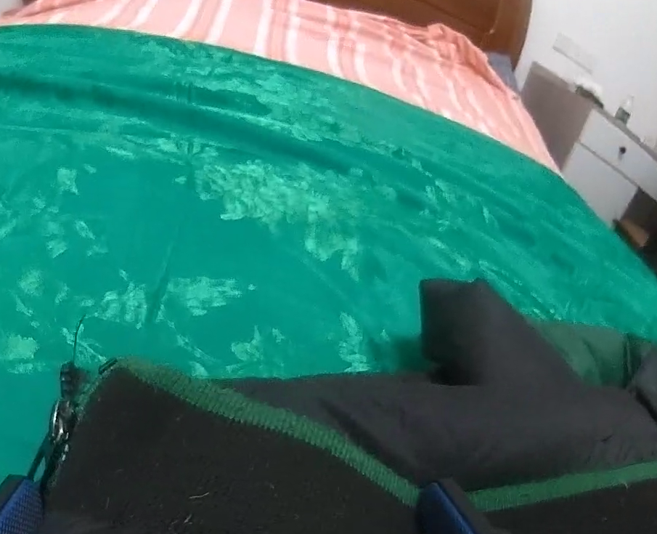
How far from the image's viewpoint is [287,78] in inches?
28.30

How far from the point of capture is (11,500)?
7.0 cm

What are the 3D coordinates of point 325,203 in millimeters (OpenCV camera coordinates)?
(-1, -50, 348)

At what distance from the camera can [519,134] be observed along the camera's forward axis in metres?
1.272

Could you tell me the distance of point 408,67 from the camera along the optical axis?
1.290m

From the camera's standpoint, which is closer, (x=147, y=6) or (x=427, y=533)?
(x=427, y=533)

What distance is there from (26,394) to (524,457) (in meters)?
0.190

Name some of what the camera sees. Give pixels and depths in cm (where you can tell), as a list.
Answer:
- green-edged knit hem [305,433]
- pink striped sheet [270,19]: 114.3 cm
- green velvet blanket [14,200]: 23.1 cm

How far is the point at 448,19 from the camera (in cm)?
149.9

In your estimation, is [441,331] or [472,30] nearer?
[441,331]

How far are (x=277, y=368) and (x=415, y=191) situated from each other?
29.7cm

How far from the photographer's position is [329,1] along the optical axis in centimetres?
140.1

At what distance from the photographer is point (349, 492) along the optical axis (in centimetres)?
10.7

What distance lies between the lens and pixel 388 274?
299 mm

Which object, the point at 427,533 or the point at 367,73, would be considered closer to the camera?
the point at 427,533

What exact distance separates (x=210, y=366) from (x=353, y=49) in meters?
1.237

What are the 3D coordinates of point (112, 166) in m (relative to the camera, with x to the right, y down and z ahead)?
(-0.151, -0.079, 0.295)

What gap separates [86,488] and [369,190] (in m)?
0.350
